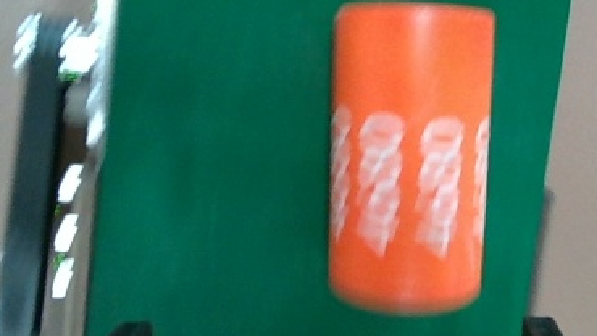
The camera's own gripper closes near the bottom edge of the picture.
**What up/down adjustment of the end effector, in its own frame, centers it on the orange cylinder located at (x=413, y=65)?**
Move the gripper 7.0 cm up.

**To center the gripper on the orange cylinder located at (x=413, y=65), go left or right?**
Right, judging by the image.

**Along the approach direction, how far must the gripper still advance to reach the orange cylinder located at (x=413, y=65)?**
Approximately 1.6 cm.

